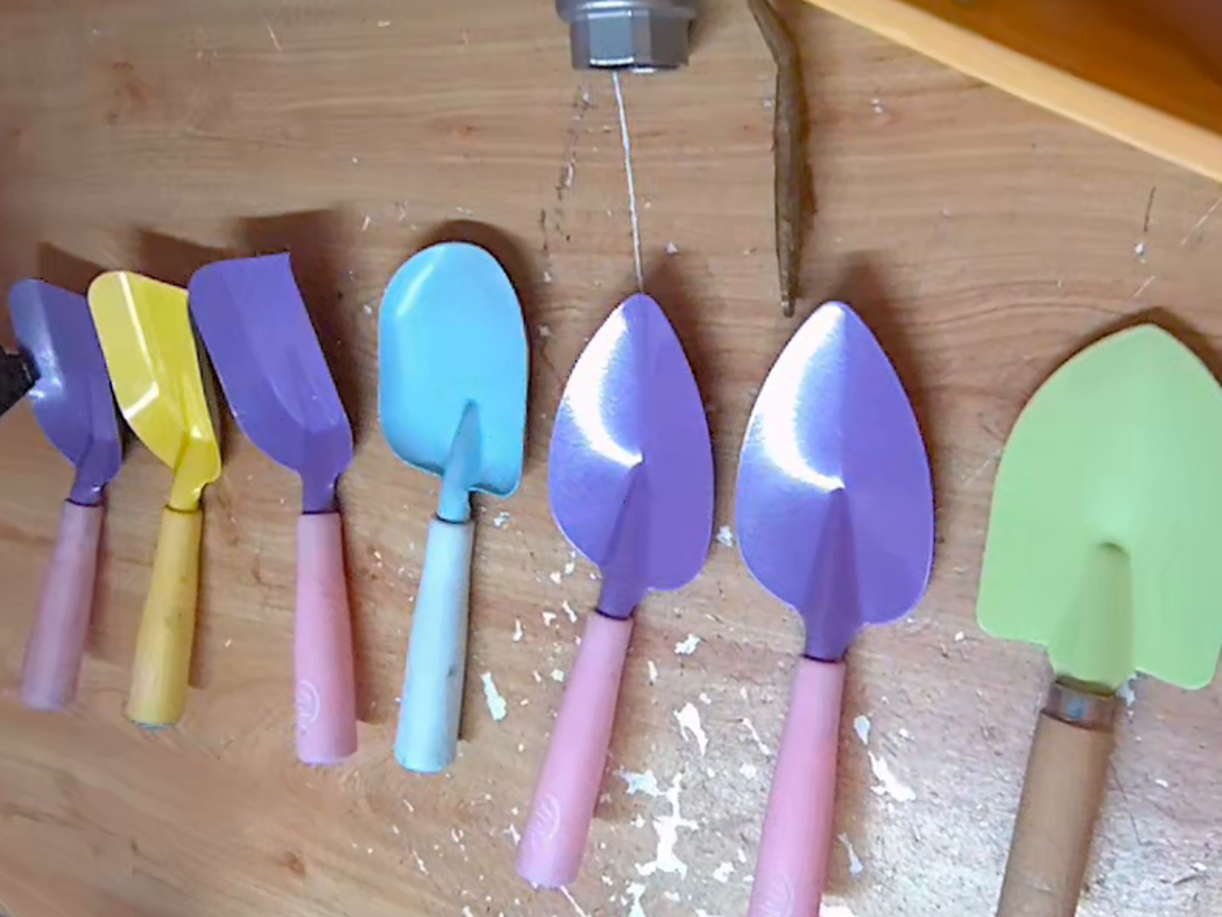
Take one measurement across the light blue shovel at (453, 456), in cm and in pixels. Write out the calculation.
Physical span ~ 19.5 cm
Edge pixels: (453, 242), (453, 755)
Span in the image = 755 - 242 = 513 px
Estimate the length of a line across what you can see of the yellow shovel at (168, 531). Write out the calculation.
Physical span ~ 19.1 cm
Edge pixels: (145, 277), (184, 707)
Span in the image = sqrt((184 - 145)**2 + (707 - 277)**2) = 432 px
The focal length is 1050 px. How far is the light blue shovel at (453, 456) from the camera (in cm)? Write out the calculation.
Distance = focal length * physical span / span in the image = 1050 * 19.5 / 513 = 39.9 cm
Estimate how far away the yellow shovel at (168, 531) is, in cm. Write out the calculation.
Distance = focal length * physical span / span in the image = 1050 * 19.1 / 432 = 46.4 cm
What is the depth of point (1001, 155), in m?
0.309
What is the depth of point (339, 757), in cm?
45.9
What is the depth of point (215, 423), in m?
0.478
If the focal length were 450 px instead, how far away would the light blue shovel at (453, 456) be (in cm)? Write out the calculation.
Distance = focal length * physical span / span in the image = 450 * 19.5 / 513 = 17.1 cm
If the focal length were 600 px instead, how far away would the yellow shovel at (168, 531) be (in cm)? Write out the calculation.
Distance = focal length * physical span / span in the image = 600 * 19.1 / 432 = 26.5 cm
